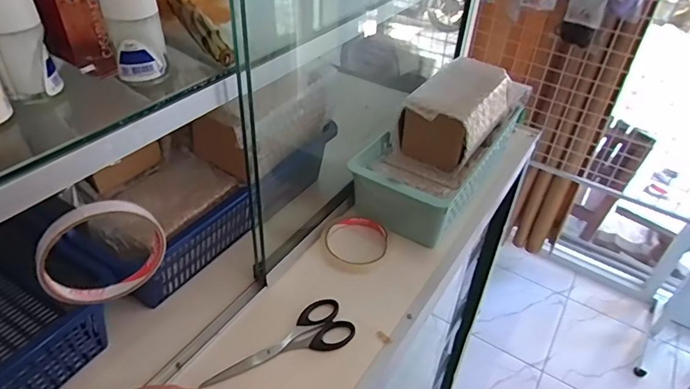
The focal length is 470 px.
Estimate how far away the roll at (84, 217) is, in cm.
33.7
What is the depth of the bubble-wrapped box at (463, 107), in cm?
65.3
